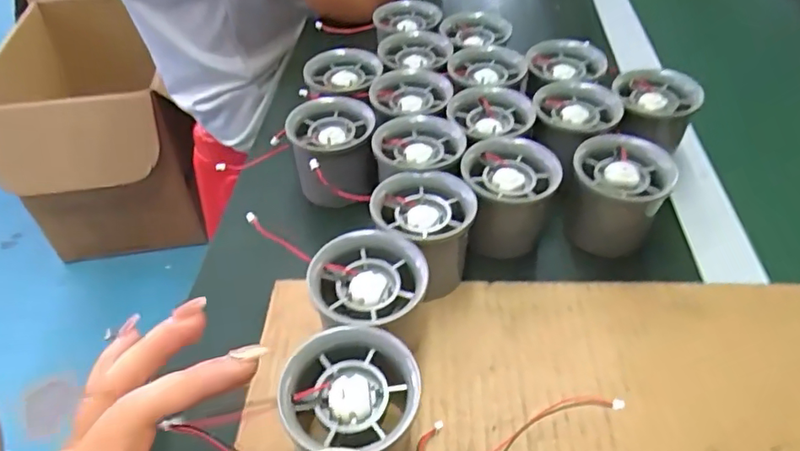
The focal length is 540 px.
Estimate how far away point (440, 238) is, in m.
0.284
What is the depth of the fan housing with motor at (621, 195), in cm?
32.7
